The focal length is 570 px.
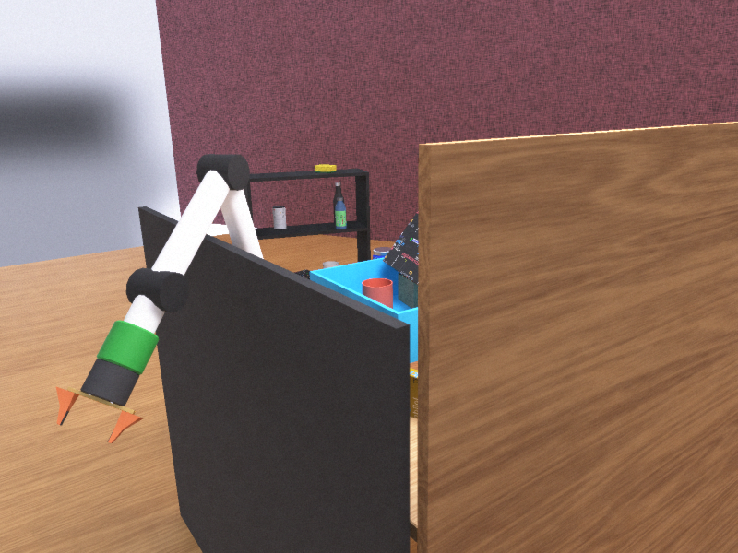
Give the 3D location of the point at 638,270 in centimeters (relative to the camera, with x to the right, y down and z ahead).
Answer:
(41.8, -0.9, 88.2)

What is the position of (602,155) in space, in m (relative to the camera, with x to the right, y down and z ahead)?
(0.312, -0.162, 0.760)

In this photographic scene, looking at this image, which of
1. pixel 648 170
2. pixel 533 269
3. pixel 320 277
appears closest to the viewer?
pixel 533 269

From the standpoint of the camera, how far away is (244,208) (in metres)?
1.087

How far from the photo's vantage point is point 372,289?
4.752 ft

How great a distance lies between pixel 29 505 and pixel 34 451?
34.4 cm

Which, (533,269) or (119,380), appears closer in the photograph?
(533,269)

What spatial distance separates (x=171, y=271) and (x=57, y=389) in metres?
0.236

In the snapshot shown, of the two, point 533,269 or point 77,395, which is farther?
point 77,395

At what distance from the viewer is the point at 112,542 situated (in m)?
1.668

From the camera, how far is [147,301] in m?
0.890

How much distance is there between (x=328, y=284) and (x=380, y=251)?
33.8cm

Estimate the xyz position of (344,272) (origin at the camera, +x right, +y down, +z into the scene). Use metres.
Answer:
(-0.067, -0.011, 1.554)

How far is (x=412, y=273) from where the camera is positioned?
1.477m

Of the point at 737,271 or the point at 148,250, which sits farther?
the point at 148,250

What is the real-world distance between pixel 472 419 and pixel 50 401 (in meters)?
2.367

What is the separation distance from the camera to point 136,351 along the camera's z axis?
0.860 metres

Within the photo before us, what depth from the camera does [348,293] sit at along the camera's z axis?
134.6cm

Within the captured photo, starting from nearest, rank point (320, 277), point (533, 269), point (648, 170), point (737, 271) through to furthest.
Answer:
point (533, 269)
point (648, 170)
point (737, 271)
point (320, 277)

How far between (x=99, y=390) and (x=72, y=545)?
44.84 inches

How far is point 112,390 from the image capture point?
835 millimetres

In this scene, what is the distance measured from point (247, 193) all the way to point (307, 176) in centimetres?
30.7

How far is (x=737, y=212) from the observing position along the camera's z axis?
1.042 m
